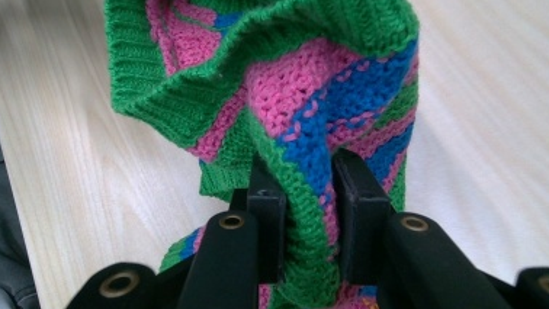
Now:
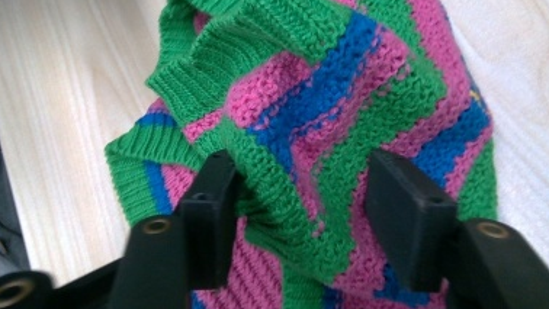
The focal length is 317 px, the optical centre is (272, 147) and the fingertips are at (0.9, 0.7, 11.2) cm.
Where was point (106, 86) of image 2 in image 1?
[98, 124]
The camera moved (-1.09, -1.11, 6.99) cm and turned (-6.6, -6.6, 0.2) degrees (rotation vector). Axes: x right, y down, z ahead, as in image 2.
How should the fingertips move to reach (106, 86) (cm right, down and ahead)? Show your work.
In image 1: (98, 124)
Lens distortion: small
With the camera's turn undone = (98, 124) rotated by (6.6, 6.6, -0.2) degrees = (141, 90)
Shift in x = 141 - 106 = 35 px
Pixels from centre = 141 - 272 = -131 px
Depth = (focal length * move right - pixels from centre * move ahead) / shift = (317 * (-1.09) - (-131) * 6.99) / 35 = (-345.53 - (-915.69)) / 35 = 570.16 / 35 = 16.3 cm
Right of the camera = (x - centre x) * depth / focal length = (106 - 272) * 16.3 / 317 = -8.5 cm
Down from the camera = (y - centre y) * depth / focal length = (86 - 147) * 16.3 / 317 = -3.1 cm
From the fingertips = (right, down, depth) - fingertips = (-8.5, -3.1, 16.3) - (0.9, 0.7, 11.2) = (-9.4, -3.8, 5.1) cm
Between the fingers? no
